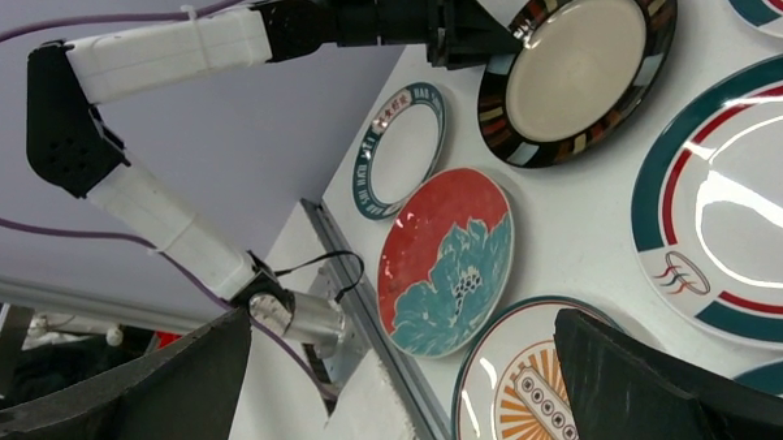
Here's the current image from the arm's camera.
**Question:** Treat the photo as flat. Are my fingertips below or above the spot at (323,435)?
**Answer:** Above

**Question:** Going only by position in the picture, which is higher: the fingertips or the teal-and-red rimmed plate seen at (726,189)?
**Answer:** The teal-and-red rimmed plate seen at (726,189)

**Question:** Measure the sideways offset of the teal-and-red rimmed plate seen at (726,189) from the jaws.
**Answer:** Right: 232 mm

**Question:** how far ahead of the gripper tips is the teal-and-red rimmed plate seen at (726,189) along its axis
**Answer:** 184 mm

